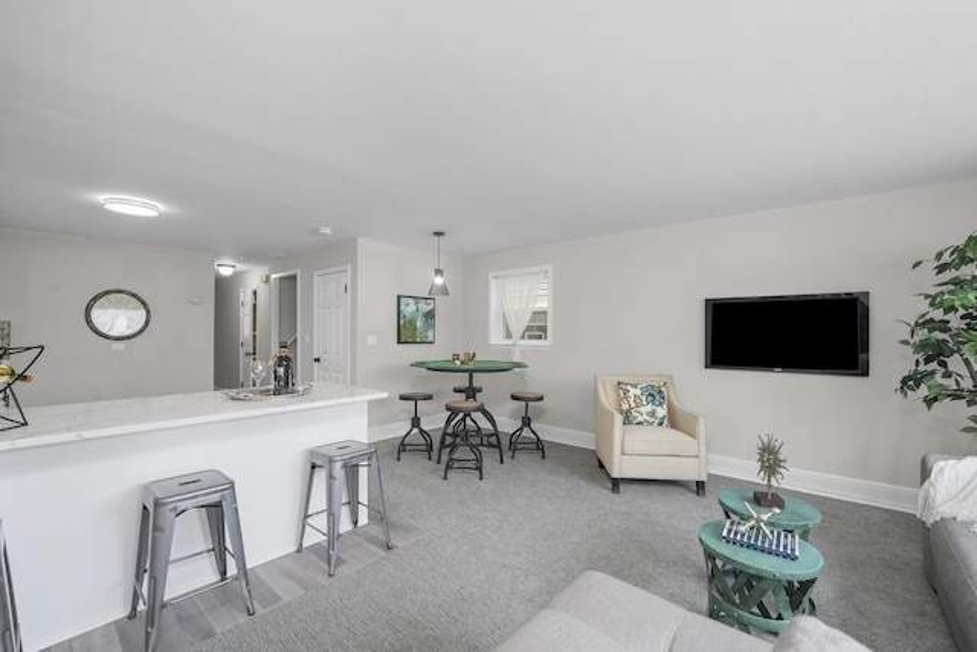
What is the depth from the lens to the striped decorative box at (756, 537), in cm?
182.7
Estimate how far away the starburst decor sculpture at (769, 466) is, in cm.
219.7
